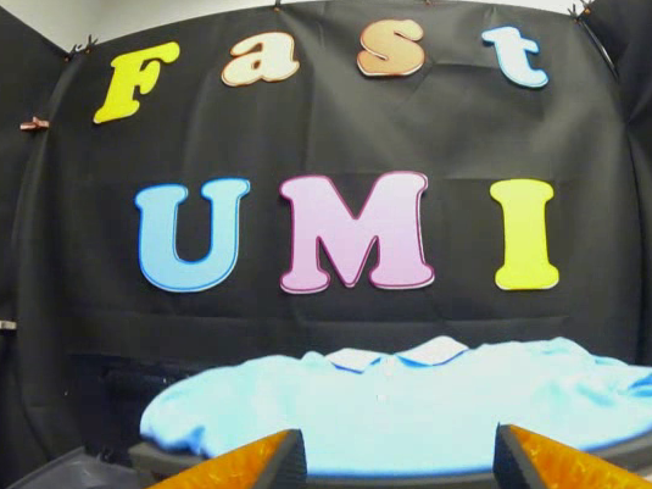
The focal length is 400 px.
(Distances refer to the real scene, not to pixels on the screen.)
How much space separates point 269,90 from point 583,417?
111.3 centimetres

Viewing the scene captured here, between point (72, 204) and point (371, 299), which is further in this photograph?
point (72, 204)

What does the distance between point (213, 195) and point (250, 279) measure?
27.0cm

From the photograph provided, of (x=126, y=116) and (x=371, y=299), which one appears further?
(x=126, y=116)

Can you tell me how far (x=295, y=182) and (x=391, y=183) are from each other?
23.8cm

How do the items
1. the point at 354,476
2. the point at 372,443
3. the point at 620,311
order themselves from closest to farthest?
the point at 354,476 < the point at 372,443 < the point at 620,311

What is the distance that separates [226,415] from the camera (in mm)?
256

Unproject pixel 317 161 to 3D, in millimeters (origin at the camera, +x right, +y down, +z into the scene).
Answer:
(-26, -239, 990)

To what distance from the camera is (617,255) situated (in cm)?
79.8

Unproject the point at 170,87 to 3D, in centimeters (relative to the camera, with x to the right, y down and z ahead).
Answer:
(-51.3, -56.2, 110.5)

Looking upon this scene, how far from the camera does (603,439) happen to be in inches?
6.51

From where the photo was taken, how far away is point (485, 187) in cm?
90.9

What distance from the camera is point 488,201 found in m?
0.901

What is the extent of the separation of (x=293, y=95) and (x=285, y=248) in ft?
1.597

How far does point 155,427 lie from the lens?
0.769 feet

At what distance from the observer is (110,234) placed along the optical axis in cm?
102.7

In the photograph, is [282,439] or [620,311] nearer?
[282,439]

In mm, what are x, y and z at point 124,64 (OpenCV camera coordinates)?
(-760, -736, 1165)

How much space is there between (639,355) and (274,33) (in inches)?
59.18

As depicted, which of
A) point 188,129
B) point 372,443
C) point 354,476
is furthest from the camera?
point 188,129

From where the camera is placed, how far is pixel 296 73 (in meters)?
1.055

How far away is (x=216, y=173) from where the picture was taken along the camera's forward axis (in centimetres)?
102.1

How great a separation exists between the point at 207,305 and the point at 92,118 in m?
0.858
